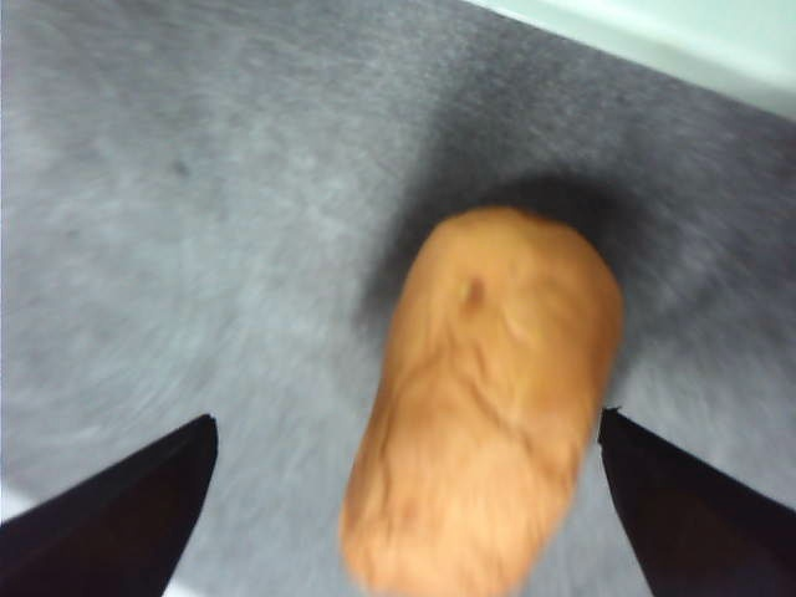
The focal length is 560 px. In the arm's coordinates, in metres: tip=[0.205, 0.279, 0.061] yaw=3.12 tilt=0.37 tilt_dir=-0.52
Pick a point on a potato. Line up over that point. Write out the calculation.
Potato: at (491, 398)
Spot straight below the gripper: (412, 431)
Offset right in the image: about 0.019 m
Offset up in the image: about 0.013 m
Image right, in the arm's axes = (cos(yaw), sin(yaw)) = (cos(3.12), sin(3.12)) = (-1.000, 0.022)
Image up, in the arm's axes = (-sin(yaw), cos(yaw)) = (-0.022, -1.000)
Move = offset right * image right + offset up * image up = 0.019 * (-1.000, 0.022) + 0.013 * (-0.022, -1.000) = (-0.019, -0.013) m
Goal = tip + move = (0.205, 0.279) + (-0.019, -0.013) = (0.186, 0.266) m
Distance to move = sqrt((-0.019)^2 + (-0.013)^2) = 0.023 m
Lined up to begin with (within 0.02 m)? 0.023 >= 0.02, so no
